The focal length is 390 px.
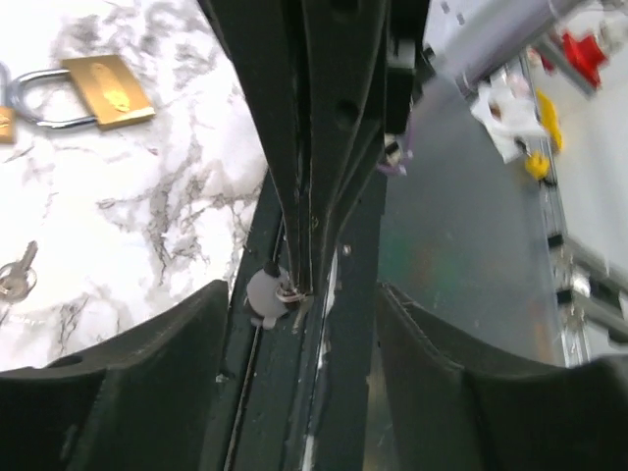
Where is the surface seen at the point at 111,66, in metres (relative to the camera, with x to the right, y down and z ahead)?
(-0.185, -0.156, 0.342)

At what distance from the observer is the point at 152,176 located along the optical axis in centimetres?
34.5

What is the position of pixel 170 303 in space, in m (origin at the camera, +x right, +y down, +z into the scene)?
(-0.120, 0.052, 0.314)

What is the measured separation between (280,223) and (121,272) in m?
0.160

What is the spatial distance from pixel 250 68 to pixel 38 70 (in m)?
0.315

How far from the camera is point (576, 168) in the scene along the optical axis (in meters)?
2.451

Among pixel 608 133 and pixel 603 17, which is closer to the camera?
pixel 603 17

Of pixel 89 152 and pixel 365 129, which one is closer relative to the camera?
pixel 365 129

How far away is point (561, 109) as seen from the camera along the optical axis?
273.8cm

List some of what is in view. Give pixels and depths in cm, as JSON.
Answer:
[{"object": "brass padlock", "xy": [98, 88], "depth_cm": 32.9}]

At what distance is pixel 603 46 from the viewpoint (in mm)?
1125

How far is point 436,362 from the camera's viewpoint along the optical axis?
0.072 meters

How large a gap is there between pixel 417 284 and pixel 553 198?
48.2 cm

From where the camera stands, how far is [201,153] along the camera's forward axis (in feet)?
1.249

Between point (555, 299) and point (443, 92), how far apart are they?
1.350ft

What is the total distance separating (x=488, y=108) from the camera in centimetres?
73.3

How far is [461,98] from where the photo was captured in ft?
2.366

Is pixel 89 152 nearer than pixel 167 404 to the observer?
No
